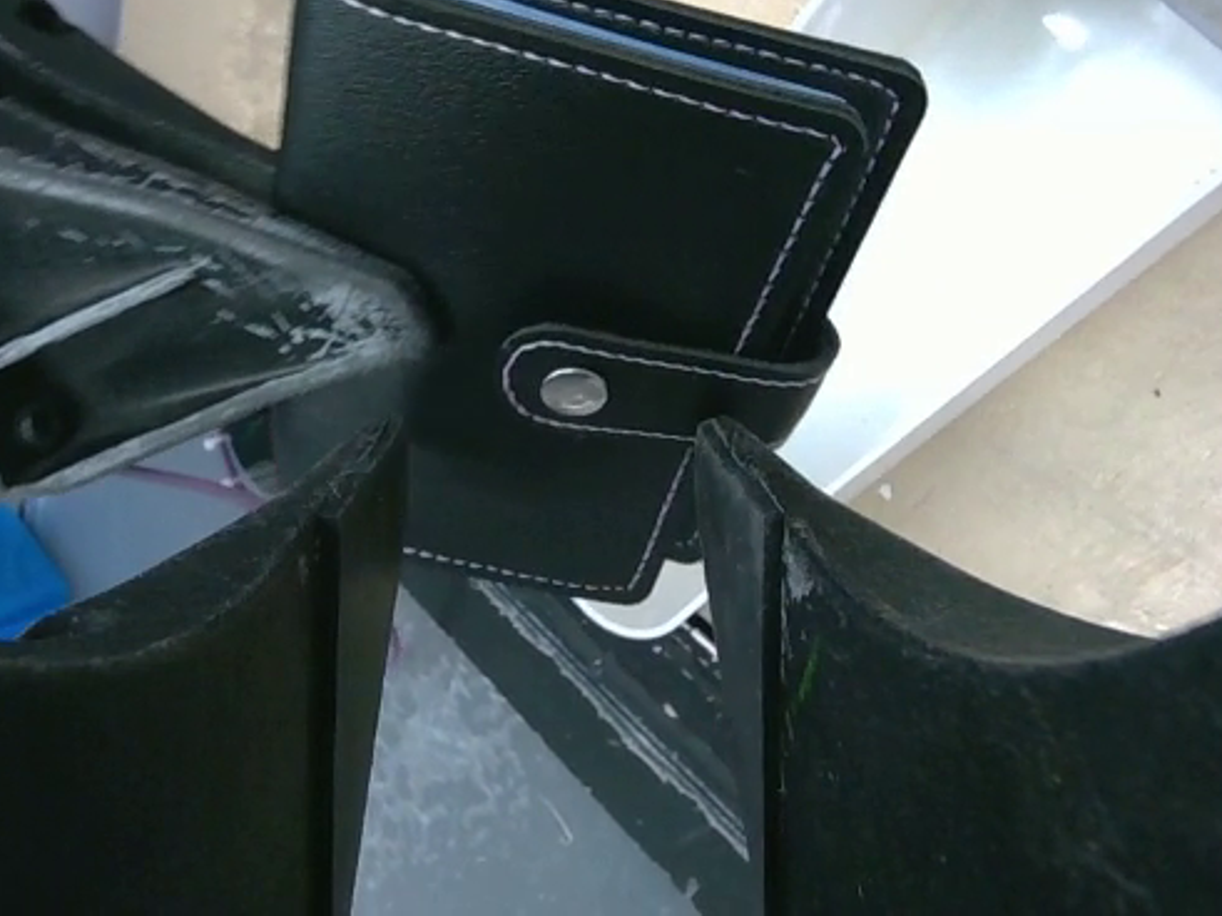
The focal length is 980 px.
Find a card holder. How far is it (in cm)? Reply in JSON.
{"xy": [628, 220], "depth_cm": 12.3}
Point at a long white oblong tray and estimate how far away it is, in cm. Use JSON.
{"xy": [1093, 130], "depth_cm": 28.3}
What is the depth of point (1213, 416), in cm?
27.4
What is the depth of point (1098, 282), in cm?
23.0
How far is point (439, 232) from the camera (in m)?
0.131
